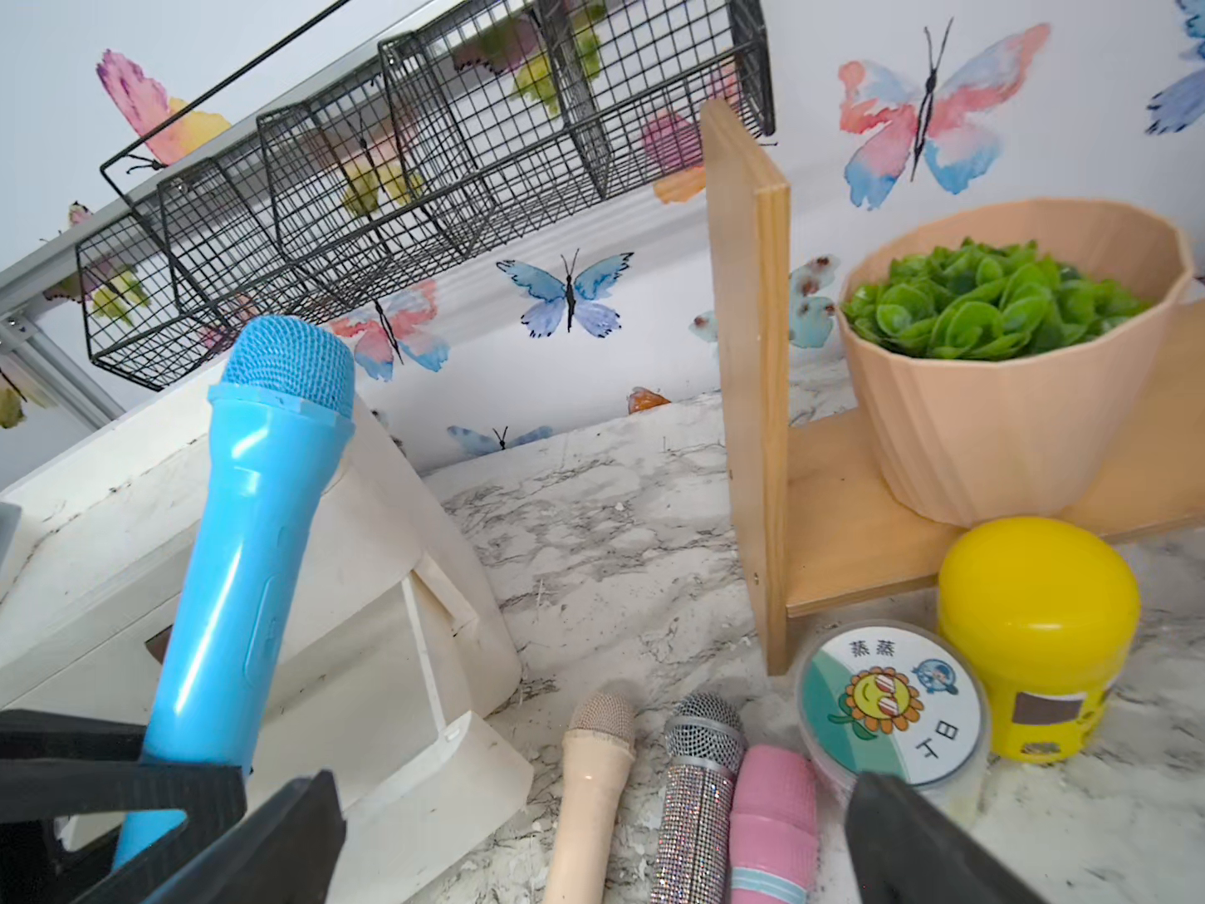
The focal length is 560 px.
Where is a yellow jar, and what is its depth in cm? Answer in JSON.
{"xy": [1036, 629], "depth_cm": 24.2}
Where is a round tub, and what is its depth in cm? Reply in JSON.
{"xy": [893, 700], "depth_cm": 27.1}
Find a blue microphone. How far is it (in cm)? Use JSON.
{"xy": [247, 561], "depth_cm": 19.0}
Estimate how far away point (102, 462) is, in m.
0.43
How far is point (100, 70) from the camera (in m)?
0.50
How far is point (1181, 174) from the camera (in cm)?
45.8
